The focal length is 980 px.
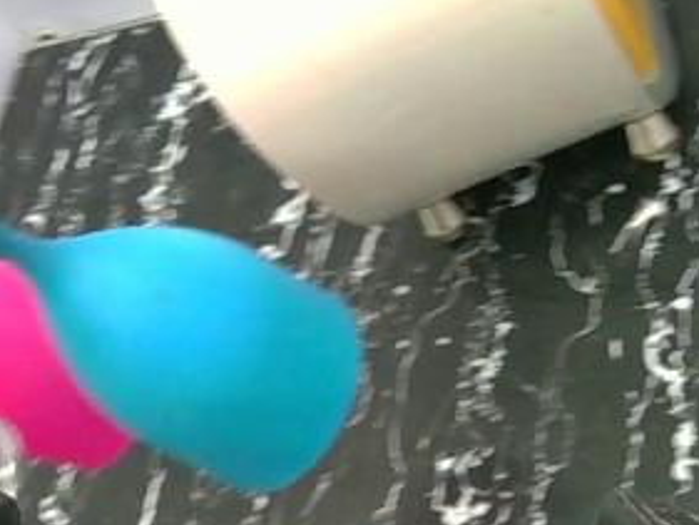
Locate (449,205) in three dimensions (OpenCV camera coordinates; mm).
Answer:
(57, -32, 572)

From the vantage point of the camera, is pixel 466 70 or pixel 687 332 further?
pixel 687 332

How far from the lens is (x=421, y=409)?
0.545m

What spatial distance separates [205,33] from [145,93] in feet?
1.358

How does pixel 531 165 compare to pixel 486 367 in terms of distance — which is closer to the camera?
pixel 486 367

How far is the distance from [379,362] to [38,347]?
0.241 metres

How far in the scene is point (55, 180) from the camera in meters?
0.853

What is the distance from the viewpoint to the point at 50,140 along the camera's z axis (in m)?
0.883

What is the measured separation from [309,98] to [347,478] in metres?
0.223

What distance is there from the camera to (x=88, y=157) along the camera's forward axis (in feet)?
2.753

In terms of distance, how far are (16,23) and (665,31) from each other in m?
0.676

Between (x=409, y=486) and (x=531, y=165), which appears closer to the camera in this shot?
(x=409, y=486)

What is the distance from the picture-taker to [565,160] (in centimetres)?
57.0

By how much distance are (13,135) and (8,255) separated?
2.183 feet

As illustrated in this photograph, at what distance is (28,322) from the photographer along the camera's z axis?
0.381 m

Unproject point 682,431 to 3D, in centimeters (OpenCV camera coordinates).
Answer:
(15.9, 8.1, 45.9)

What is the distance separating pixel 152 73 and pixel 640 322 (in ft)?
1.637

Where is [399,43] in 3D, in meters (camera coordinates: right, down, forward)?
(0.021, -0.089, 0.420)

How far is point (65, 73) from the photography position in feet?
3.011

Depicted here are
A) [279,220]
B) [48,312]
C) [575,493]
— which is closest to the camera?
[48,312]

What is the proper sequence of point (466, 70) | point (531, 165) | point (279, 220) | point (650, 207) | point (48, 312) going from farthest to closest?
point (279, 220) → point (531, 165) → point (650, 207) → point (466, 70) → point (48, 312)

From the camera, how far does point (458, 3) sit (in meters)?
0.404

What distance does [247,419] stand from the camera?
32.2 centimetres
